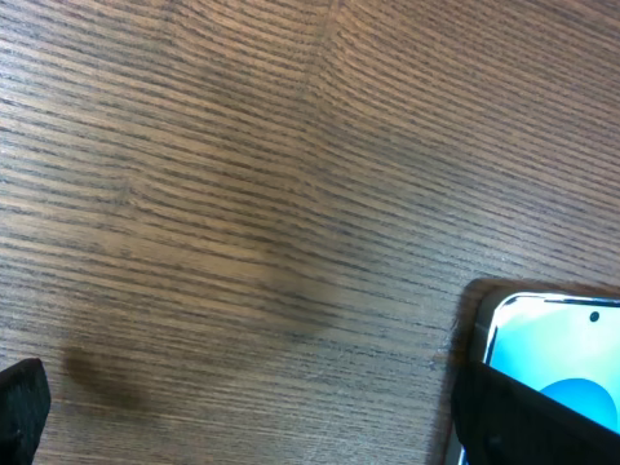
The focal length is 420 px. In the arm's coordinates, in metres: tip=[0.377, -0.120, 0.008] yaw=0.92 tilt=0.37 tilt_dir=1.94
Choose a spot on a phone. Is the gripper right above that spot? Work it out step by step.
Phone: pixel (580, 346)
Where the gripper would land: (236, 345)
Offset right in the image ≈ 0.107 m
Offset up in the image ≈ -0.005 m
Image right, in the arm's axes = (cos(yaw), sin(yaw)) = (cos(0.92), sin(0.92)) = (0.606, 0.796)
Image up, in the arm's axes = (-sin(yaw), cos(yaw)) = (-0.796, 0.606)
Move = offset right × image right + offset up × image up = 0.107 × (0.606, 0.796) + (-0.005) × (-0.796, 0.606) = (0.069, 0.082) m
Goal = tip + move = (0.377, -0.120) + (0.069, 0.082) = (0.446, -0.038) m
Length of the move = √(0.069² + 0.082²) = 0.107 m
Lined up (within 0.02 m)? 0.107 ≥ 0.02, so no
